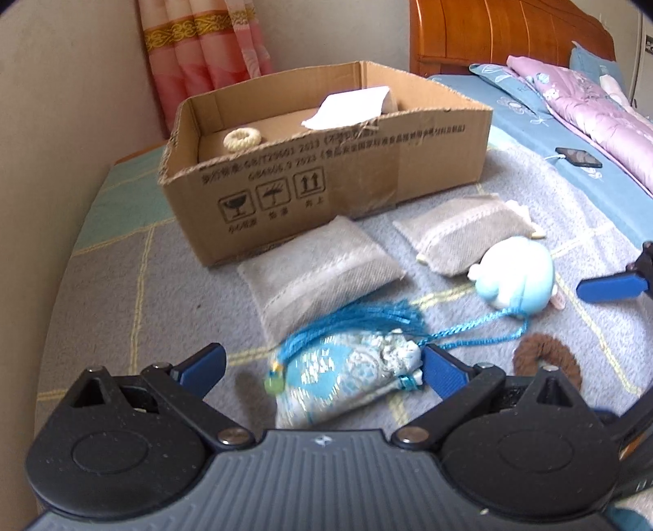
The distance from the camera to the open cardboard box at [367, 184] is 8 in.
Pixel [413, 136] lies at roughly 8 in from the camera.
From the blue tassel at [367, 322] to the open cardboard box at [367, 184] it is 4 in.
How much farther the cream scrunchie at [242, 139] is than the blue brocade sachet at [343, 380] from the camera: 6 in.
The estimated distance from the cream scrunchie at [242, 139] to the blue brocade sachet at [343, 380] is 10 in.
